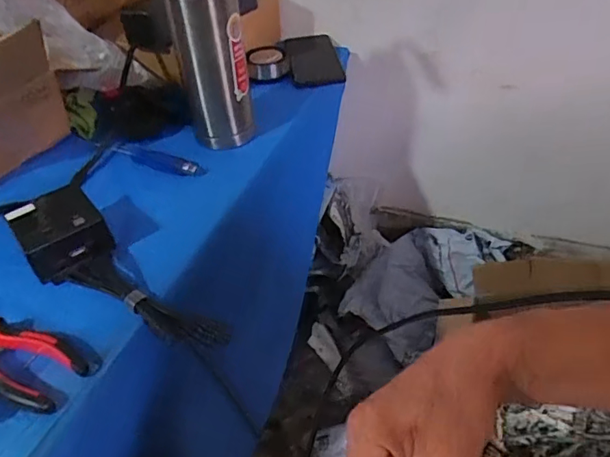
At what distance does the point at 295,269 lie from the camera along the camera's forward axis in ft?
2.565

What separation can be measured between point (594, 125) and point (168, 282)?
74.6 cm

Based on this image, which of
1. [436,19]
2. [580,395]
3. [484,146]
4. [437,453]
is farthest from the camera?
[436,19]

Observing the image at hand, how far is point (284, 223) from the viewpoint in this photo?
0.749 m

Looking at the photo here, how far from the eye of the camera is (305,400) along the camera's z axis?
39.74 inches

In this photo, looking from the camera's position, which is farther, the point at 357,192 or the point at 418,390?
the point at 357,192

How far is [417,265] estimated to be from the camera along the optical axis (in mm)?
987

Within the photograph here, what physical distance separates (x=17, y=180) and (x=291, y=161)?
350 mm

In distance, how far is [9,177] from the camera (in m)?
0.635

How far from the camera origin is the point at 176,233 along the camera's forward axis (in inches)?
22.70

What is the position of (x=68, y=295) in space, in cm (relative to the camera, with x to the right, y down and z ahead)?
(-22.2, 6.3, 48.2)

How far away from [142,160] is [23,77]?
15.0 centimetres

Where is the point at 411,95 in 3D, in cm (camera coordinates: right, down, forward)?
(17.4, -21.8, 82.2)

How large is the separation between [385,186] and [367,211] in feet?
0.204

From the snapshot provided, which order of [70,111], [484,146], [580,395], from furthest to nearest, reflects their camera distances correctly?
1. [484,146]
2. [70,111]
3. [580,395]

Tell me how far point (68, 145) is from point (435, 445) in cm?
59.0

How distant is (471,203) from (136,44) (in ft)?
2.236

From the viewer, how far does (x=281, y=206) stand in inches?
28.97

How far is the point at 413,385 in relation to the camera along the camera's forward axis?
0.278 m

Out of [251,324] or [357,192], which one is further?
[357,192]

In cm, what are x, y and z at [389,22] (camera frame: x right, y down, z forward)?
(18.0, -43.4, 106.2)

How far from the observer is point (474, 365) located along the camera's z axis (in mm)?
278

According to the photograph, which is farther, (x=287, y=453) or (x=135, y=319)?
(x=287, y=453)
